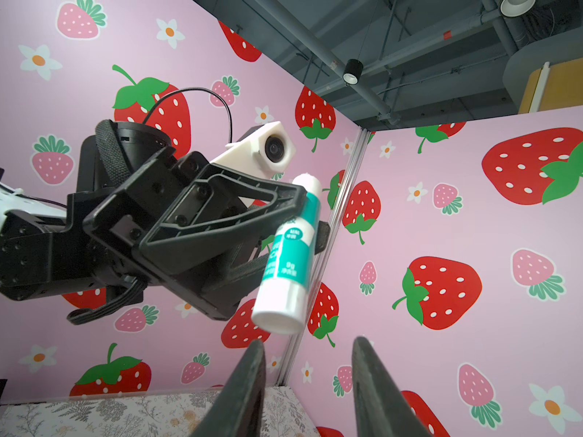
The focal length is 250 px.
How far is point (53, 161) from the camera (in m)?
0.538
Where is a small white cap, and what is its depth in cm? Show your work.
Pixel: (281, 310)
Edge pixels: (256, 300), (304, 312)
Apparent size = sqrt((304 - 256)^2 + (312 - 300)^2) = 49 px
Actual size ≈ 1.8 cm
Distance from the camera = focal length * actual size / apparent size = 250 * 1.8 / 49 = 9.2 cm
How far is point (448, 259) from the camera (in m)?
0.615
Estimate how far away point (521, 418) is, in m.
0.436
